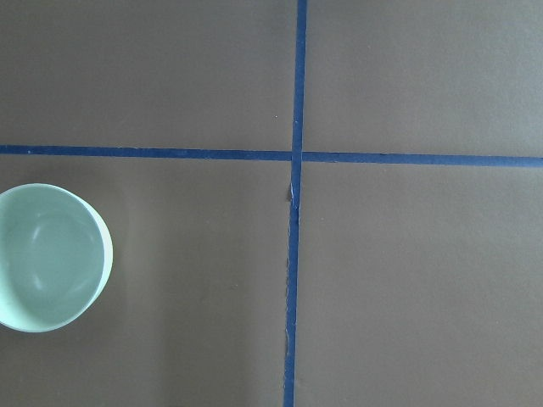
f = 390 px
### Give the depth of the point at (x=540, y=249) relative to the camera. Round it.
16 in

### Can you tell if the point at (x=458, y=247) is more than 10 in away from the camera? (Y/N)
Y

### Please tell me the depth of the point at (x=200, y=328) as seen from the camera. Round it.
16 in

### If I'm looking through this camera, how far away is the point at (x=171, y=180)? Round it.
16 in

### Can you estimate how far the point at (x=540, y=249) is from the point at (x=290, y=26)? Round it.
14 in

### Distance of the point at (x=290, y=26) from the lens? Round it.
16 in

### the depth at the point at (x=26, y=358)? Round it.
16 in

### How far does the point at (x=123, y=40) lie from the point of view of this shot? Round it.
17 in

